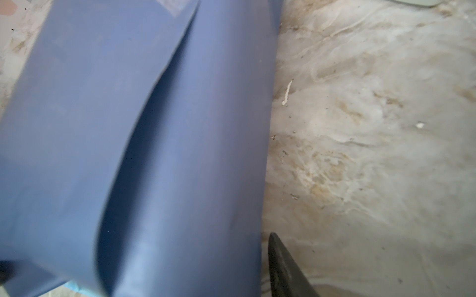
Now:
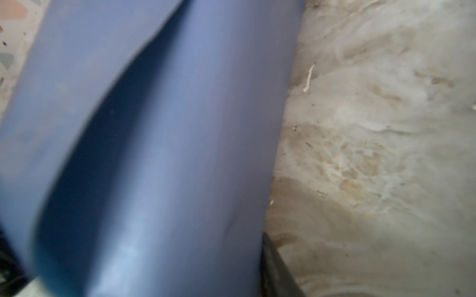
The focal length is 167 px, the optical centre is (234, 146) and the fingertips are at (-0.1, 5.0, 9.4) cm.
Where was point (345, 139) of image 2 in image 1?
[316, 149]
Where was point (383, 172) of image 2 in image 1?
[346, 178]
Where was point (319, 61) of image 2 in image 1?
[296, 78]
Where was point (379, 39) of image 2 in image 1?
[346, 63]
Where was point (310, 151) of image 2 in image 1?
[286, 158]
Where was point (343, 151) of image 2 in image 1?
[314, 159]
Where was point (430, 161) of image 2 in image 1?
[383, 169]
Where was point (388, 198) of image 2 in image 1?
[349, 201]
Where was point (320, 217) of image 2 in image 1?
[292, 218]
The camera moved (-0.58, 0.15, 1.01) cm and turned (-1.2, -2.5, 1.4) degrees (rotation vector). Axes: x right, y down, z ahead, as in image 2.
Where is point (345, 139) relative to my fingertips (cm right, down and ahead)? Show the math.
Same point in image 1: (316, 149)
Lens distortion: small
With the camera's turn undone = (316, 149) rotated by (1.2, 2.5, -1.4) degrees = (325, 143)
Parallax in x = 325 - 345 = -20 px
Pixels from centre = 325 - 234 = 91 px
Depth = (focal length * move right - pixels from centre * move ahead) / parallax = (167 * (-0.58) - 91 * 1.01) / (-20) = (-96.86 - 91.91) / (-20) = -188.77 / (-20) = 9.4 cm
Right of the camera = (x - centre x) * depth / focal length = (345 - 234) * 9.4 / 167 = 6.2 cm
Down from the camera = (y - centre y) * depth / focal length = (139 - 146) * 9.4 / 167 = -0.4 cm
From the fingertips = (right, down, depth) - fingertips = (6.2, -0.4, 9.4) - (-0.1, 5.0, 9.4) = (6.3, -5.4, 0.0) cm
Between the fingers? no
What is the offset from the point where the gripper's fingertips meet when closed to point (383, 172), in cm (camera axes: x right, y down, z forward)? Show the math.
Same point in image 1: (346, 178)
Lens distortion: small
With the camera's turn undone = (346, 178) rotated by (1.2, 2.5, -1.4) degrees = (357, 172)
Parallax in x = 357 - 383 = -26 px
Pixels from centre = 357 - 234 = 123 px
Depth = (focal length * move right - pixels from centre * move ahead) / parallax = (167 * (-0.58) - 123 * 1.01) / (-26) = (-96.86 - 124.23) / (-26) = -221.09 / (-26) = 8.5 cm
Right of the camera = (x - centre x) * depth / focal length = (383 - 234) * 8.5 / 167 = 7.6 cm
Down from the camera = (y - centre y) * depth / focal length = (172 - 146) * 8.5 / 167 = 1.3 cm
From the fingertips = (right, down, depth) - fingertips = (7.6, 1.3, 8.5) - (-0.1, 5.0, 9.4) = (7.7, -3.7, -0.9) cm
Between the fingers? no
